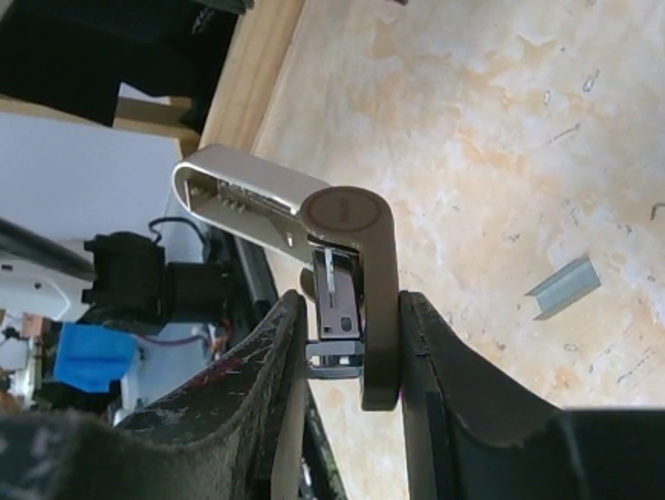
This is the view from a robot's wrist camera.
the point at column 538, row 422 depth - 7.0 centimeters
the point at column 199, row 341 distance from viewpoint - 72.4 centimeters
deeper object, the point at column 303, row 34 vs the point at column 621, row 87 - The point at column 303, row 34
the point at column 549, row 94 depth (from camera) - 27.2 centimeters
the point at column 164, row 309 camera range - 58.9 centimeters
